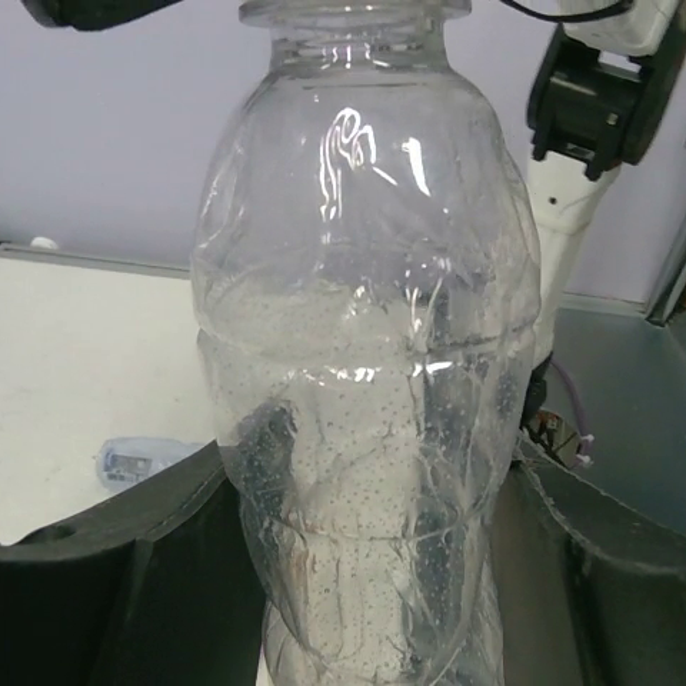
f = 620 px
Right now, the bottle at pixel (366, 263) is 7.6cm from the gripper tips.
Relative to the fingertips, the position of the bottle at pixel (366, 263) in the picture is higher.
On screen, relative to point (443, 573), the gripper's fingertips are higher.
